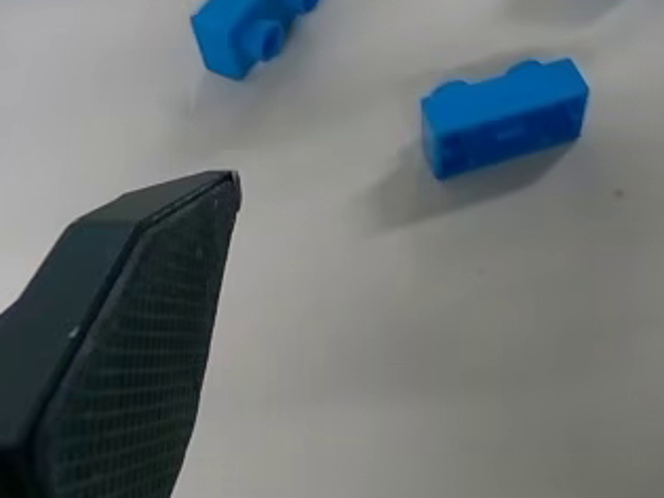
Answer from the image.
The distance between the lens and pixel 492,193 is 6.5 in.
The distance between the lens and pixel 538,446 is 5.4 in.
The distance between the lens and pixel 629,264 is 6.0 in.
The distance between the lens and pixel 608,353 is 5.6 in.
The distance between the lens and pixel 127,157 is 7.1 in.
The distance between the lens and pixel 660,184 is 6.3 in.
